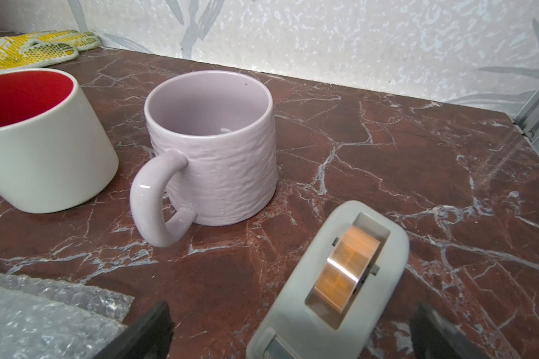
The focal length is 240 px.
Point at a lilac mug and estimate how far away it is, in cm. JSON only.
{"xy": [210, 120], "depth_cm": 22.4}
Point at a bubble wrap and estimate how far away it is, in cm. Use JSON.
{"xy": [26, 338], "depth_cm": 14.7}
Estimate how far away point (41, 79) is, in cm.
19.8
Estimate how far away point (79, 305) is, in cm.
15.2
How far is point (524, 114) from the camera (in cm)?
38.8
